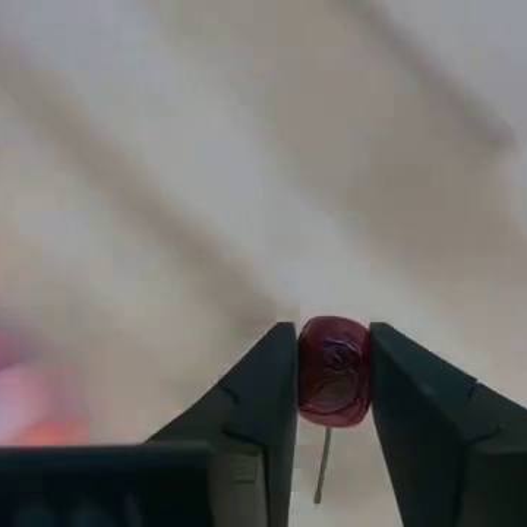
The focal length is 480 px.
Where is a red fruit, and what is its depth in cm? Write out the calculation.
Pixel: (334, 390)
Opposite edges: (333, 316), (335, 426)
Size in the image = √((335 - 333)² + (426 - 316)²) = 110 px
Real size ≈ 2.4 cm
Depth = focal length × real size / size in the image = 480 × 2.4 / 110 = 10.5 cm
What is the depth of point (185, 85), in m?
0.159
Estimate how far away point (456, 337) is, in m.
0.161
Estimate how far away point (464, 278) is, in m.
0.154
